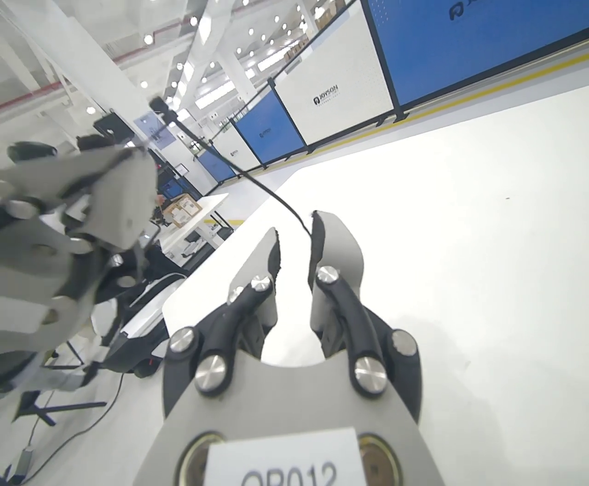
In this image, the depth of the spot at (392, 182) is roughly 35 cm.
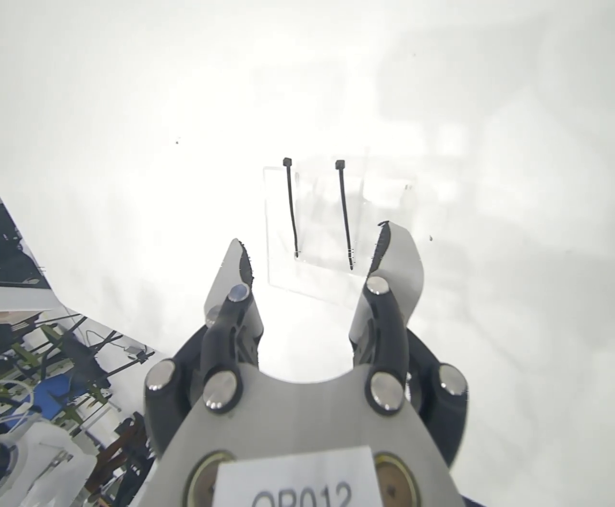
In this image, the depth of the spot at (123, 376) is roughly 279 cm.
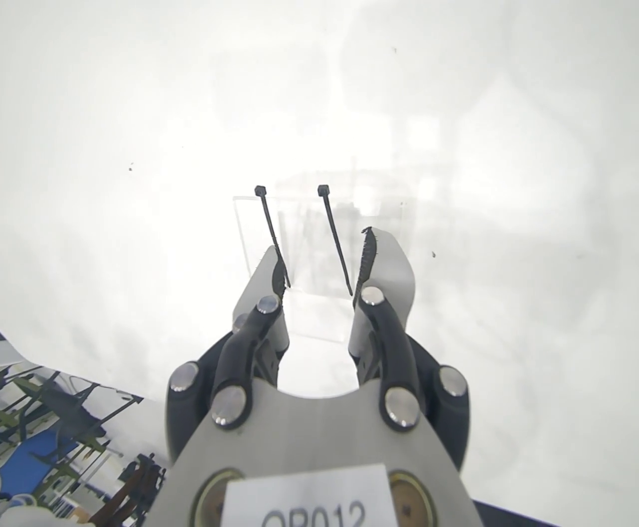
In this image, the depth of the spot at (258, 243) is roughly 18 cm.
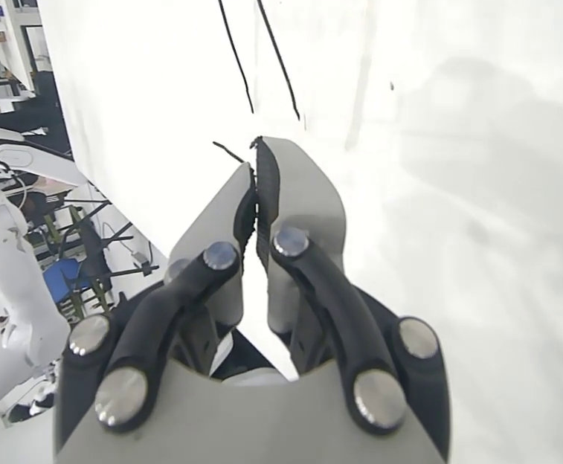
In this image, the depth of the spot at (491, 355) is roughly 19 cm.
